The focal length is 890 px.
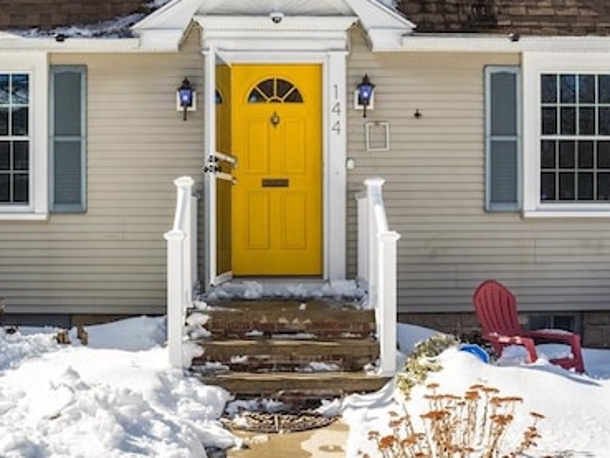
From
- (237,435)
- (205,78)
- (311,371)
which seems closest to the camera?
(237,435)

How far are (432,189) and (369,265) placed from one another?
1.57 m

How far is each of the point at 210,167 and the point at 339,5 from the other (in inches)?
84.6

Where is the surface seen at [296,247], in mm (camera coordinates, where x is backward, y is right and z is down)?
(-9897, -93, 203)

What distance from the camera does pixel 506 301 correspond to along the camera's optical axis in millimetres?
8891

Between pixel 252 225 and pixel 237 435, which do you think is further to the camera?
pixel 252 225

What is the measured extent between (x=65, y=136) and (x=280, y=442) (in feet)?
15.5

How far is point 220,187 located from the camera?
9.29 meters

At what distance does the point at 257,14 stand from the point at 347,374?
3.96 m

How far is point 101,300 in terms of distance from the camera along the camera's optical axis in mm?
9559

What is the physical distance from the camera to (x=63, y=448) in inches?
205

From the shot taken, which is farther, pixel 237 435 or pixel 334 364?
pixel 334 364

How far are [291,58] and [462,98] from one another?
189 centimetres

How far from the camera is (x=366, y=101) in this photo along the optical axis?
9417mm

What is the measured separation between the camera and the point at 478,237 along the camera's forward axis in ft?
31.8

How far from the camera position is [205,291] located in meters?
9.11

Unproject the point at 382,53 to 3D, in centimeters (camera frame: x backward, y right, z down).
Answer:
(-957, 83, -188)

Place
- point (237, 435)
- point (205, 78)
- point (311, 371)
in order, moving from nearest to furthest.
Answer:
point (237, 435), point (311, 371), point (205, 78)

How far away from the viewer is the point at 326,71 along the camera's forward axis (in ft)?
31.1

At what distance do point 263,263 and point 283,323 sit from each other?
214 centimetres

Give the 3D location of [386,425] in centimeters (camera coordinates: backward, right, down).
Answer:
(-611, 56, 135)

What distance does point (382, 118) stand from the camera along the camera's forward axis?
9.60 metres
